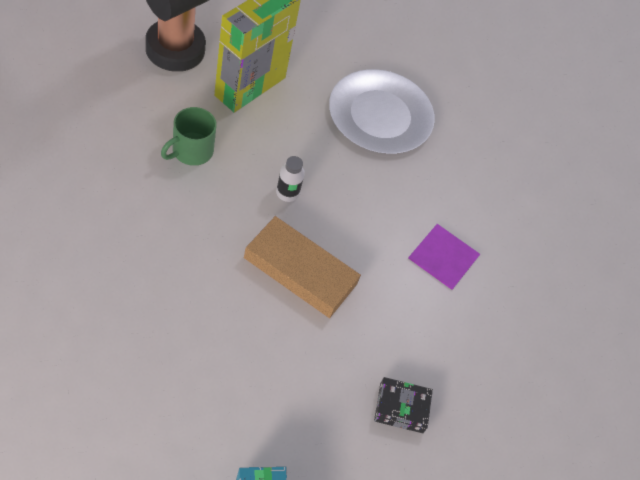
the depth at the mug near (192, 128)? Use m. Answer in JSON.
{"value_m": 1.68}

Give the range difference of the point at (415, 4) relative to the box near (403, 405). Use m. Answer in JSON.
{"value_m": 0.54}

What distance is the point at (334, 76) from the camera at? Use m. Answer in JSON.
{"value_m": 1.83}

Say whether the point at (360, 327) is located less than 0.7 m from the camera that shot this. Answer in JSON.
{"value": false}

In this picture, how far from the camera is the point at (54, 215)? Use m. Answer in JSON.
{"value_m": 1.55}

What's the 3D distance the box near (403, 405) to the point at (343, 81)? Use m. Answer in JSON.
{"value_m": 0.70}

